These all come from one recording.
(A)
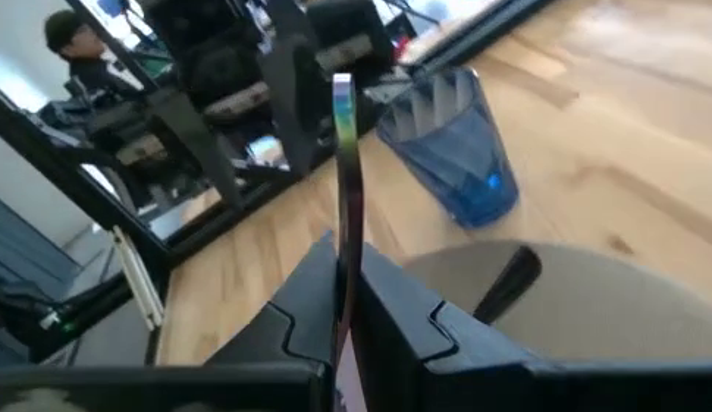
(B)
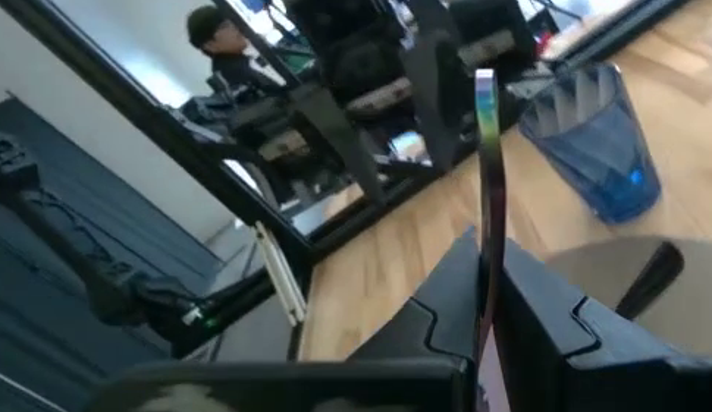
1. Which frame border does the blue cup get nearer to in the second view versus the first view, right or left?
right
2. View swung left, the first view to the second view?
yes
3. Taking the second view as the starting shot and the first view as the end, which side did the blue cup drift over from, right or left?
right
